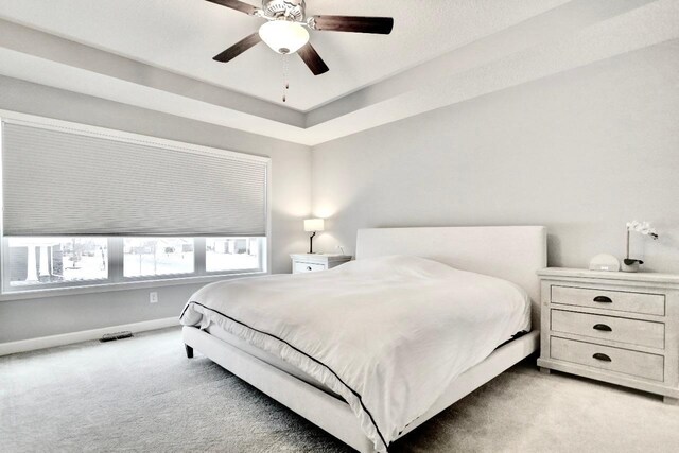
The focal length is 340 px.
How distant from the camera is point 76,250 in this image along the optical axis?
3.54 m

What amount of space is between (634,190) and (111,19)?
415cm

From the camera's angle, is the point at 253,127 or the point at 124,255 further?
the point at 253,127

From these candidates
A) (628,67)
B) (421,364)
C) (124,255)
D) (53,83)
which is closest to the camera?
(421,364)

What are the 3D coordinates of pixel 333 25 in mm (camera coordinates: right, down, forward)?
(-36, -1251, 2150)

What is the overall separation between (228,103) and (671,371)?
4.35 metres

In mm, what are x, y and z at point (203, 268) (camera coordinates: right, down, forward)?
(-1754, 546, 4434)

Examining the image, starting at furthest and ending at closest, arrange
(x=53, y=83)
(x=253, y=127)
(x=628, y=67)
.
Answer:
(x=253, y=127) → (x=53, y=83) → (x=628, y=67)

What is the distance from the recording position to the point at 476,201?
355 cm

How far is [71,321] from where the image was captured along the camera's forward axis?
11.2 feet

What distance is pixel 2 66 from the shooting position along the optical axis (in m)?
2.87

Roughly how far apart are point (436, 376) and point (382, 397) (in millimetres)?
360

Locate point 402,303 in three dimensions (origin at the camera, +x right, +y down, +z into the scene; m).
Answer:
(0.36, 0.44, 1.96)

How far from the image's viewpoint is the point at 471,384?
1986 mm

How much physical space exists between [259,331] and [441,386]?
103 cm

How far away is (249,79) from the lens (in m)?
3.51

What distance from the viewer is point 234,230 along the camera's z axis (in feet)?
15.1

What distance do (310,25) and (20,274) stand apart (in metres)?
3.44

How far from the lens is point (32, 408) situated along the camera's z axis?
83.4 inches

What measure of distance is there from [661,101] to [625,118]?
0.22m

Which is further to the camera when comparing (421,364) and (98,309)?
(98,309)

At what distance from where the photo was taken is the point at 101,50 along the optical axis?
298cm

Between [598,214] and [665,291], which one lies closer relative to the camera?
[665,291]
